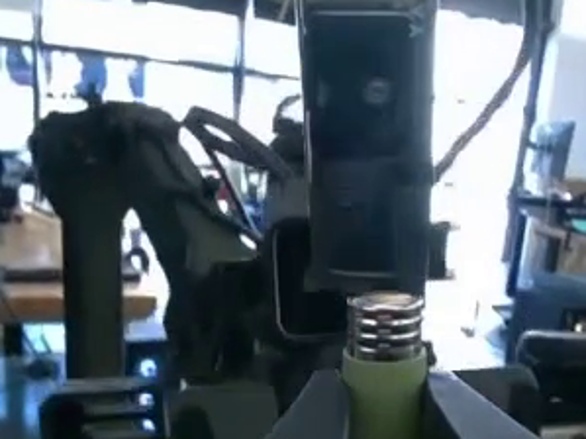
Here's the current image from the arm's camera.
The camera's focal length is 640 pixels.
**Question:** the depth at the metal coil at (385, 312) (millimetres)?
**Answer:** 98 mm.

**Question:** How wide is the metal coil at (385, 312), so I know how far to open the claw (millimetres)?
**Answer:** 11 mm.

